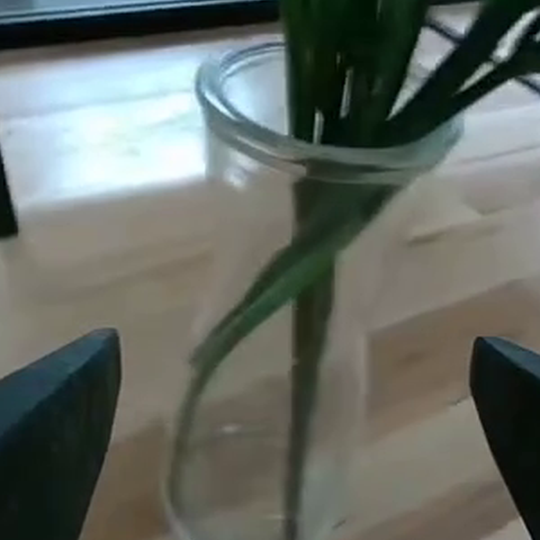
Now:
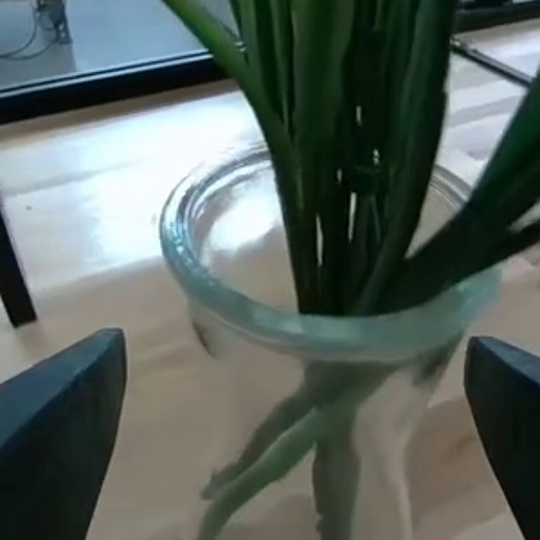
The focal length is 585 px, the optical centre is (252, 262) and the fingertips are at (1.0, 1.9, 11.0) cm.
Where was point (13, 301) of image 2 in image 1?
out of view
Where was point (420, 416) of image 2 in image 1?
[381, 329]
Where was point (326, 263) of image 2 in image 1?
[323, 132]
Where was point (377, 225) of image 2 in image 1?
[364, 103]
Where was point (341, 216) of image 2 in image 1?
[334, 99]
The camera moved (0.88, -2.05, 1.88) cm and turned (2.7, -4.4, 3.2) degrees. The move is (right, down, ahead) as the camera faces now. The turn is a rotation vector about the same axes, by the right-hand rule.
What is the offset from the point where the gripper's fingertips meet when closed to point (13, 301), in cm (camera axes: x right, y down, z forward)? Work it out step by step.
Match in image 1: out of view, so can't triangulate
Depth by eye ≈ 25.1 cm
Right of the camera = (x - centre x) * depth / focal length = (13 - 252) * 25.1 / 585 = -10.3 cm
Down from the camera = (y - centre y) * depth / focal length = (301 - 262) * 25.1 / 585 = 1.7 cm
From the fingertips = (right, down, depth) - fingertips = (-10.3, 1.7, 25.1) - (1.0, 1.9, 11.0) = (-11.3, -0.2, 14.1) cm
Between the fingers? no
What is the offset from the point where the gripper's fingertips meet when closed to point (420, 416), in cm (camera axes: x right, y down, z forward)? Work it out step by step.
Match in image 1: (381, 329)
Lens distortion: small
Without the rotation = (381, 329) rotated by (-2.7, 4.4, -3.2) degrees = (434, 350)
Shift in y = 350 - 416 = -66 px
Pixels from centre = 350 - 262 = 88 px
Depth = (focal length * move down - pixels from centre * move ahead) / shift = (585 * (-2.05) - 88 * 1.88) / (-66) = (-1199.25 - 165.44) / (-66) = -1364.69 / (-66) = 20.7 cm
Right of the camera = (x - centre x) * depth / focal length = (420 - 252) * 20.7 / 585 = 5.9 cm
Down from the camera = (y - centre y) * depth / focal length = (416 - 262) * 20.7 / 585 = 5.4 cm
From the fingertips = (right, down, depth) - fingertips = (5.9, 5.4, 20.7) - (1.0, 1.9, 11.0) = (4.9, 3.5, 9.7) cm
Between the fingers? no
